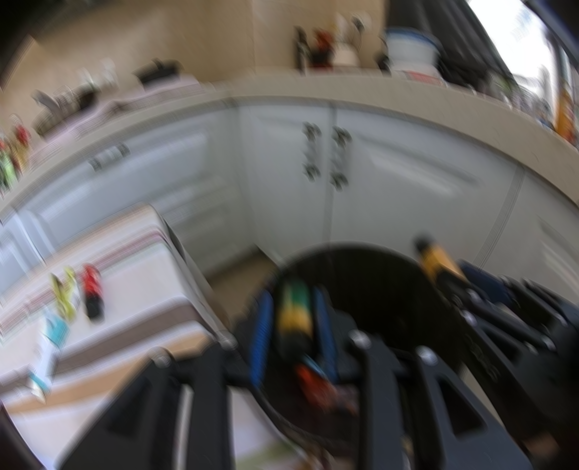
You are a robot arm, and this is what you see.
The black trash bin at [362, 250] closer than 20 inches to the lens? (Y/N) Y
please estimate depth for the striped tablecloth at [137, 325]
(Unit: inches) 5.8
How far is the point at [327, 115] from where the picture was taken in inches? 14.7
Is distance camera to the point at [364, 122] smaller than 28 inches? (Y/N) Y
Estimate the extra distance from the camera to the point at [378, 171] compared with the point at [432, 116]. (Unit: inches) 5.7
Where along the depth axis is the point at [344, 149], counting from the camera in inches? 15.3
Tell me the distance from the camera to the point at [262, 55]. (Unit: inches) 22.9
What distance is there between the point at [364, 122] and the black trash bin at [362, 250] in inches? 8.6
